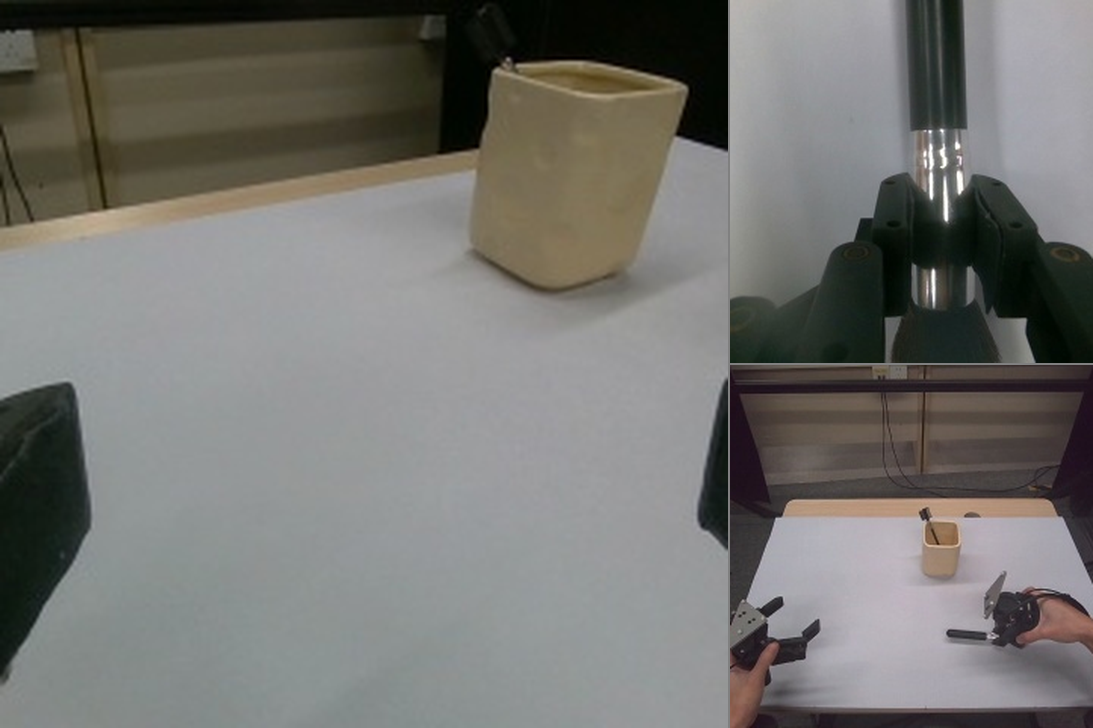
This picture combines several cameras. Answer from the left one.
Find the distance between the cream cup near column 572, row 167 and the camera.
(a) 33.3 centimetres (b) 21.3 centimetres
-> a
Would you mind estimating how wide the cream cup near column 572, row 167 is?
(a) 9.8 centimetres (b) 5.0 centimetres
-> a
